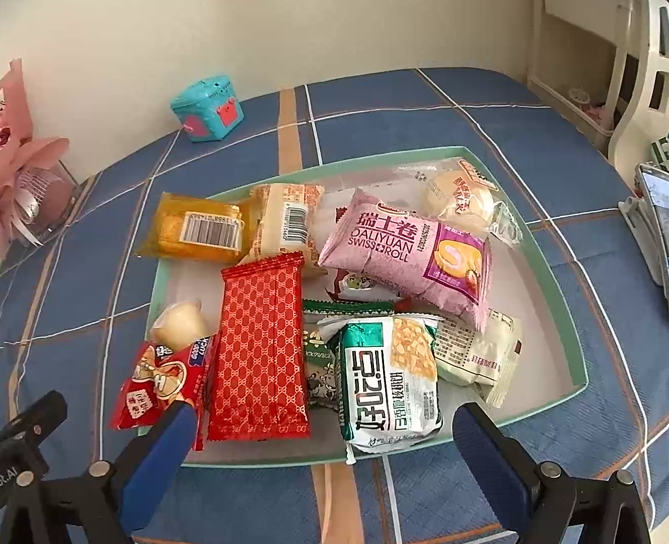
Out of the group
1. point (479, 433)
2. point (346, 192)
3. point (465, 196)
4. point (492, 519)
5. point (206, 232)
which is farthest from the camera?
point (346, 192)

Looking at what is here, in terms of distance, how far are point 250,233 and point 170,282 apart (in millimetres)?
91

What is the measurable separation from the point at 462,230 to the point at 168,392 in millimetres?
205

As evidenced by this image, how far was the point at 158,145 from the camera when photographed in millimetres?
471

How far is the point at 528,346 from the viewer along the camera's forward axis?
7.07 inches

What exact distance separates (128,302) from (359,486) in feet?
0.899

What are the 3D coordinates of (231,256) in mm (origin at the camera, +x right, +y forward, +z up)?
(-80, 234, 13)

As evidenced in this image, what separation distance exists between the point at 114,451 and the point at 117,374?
0.237 feet

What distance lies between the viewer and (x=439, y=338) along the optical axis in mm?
176

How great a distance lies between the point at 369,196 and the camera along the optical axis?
190 mm

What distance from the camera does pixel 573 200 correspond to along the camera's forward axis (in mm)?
249

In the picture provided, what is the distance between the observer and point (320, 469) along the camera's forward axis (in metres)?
0.159

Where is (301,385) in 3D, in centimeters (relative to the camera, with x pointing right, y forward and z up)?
(-1.7, 15.7, -6.1)

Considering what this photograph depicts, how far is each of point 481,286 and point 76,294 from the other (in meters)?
0.433

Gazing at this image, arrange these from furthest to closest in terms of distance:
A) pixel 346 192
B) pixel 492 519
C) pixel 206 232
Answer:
pixel 346 192
pixel 206 232
pixel 492 519

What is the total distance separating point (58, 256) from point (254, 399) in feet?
1.527

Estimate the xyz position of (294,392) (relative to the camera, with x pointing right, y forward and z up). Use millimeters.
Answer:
(-21, 154, -64)

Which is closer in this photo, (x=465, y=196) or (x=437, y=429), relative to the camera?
(x=437, y=429)

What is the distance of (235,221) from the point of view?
0.749 feet

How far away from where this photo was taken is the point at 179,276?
0.261 meters

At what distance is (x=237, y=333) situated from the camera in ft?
0.591

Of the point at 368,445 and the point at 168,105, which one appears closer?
the point at 368,445
